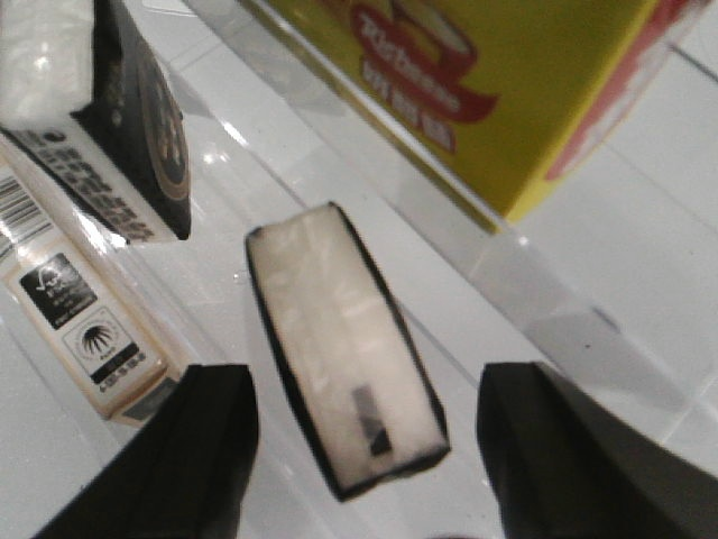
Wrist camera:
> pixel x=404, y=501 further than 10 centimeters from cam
Yes.
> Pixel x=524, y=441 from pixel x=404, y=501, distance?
About 16.3 centimeters.
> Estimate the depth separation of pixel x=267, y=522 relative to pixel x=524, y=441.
About 14.0 centimeters.
